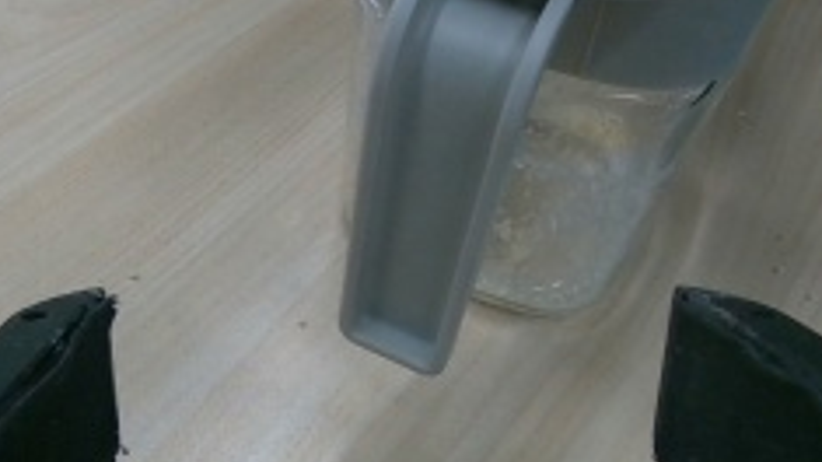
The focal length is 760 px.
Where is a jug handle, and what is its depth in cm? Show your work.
Position in the image: (473, 22)
Opposite edges: (364, 137), (502, 186)
Size in pixels = sqrt((502 - 364)^2 + (186 - 137)^2) = 146 px
Physical size: about 2.2 cm
Depth = focal length * physical size / size in pixels = 760 * 2.2 / 146 = 11.5 cm
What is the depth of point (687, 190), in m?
0.212
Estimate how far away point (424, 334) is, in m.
0.140
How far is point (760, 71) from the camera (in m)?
0.249
